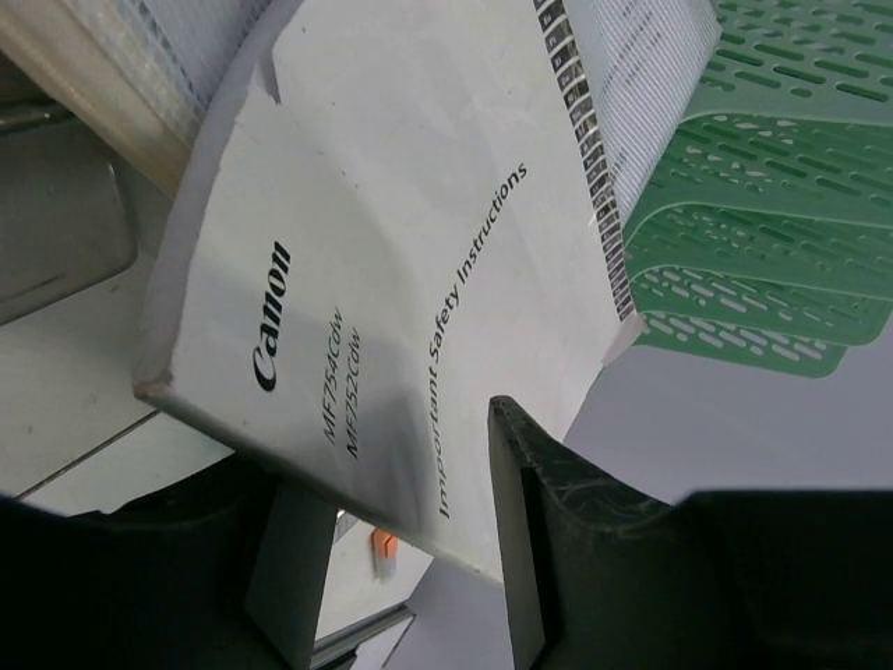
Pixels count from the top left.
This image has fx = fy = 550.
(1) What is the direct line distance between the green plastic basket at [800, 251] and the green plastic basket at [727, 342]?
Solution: ~0.161 metres.
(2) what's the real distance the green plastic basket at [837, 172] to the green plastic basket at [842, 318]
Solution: ~0.177 metres.
